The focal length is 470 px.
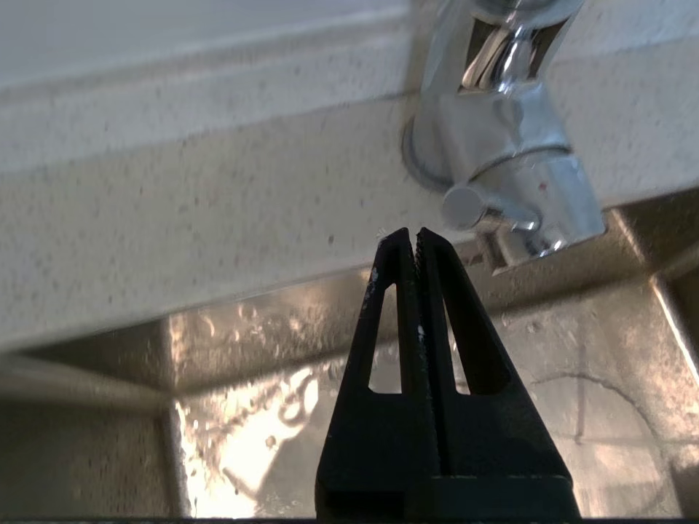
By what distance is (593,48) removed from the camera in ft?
0.98

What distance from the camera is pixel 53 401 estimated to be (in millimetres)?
298

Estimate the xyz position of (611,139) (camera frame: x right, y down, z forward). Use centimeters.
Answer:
(16.3, -7.6, 28.7)

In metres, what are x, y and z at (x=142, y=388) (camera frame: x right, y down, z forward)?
(-0.167, 0.103, 0.385)

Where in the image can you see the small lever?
(481, 207)

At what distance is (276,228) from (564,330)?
1.067ft

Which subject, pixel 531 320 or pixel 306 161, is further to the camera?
pixel 531 320

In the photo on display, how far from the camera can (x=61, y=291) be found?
9.75 inches

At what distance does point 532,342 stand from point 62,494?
390 mm

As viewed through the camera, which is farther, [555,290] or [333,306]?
[555,290]

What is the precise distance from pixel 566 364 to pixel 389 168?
11.57 inches

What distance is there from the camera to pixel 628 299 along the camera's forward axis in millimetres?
454

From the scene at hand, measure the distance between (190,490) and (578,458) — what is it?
352 millimetres

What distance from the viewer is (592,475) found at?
0.41 m

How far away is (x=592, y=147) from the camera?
11.31 inches

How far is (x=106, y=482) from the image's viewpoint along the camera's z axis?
337mm

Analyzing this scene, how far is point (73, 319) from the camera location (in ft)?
0.80

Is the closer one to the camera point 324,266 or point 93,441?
point 324,266
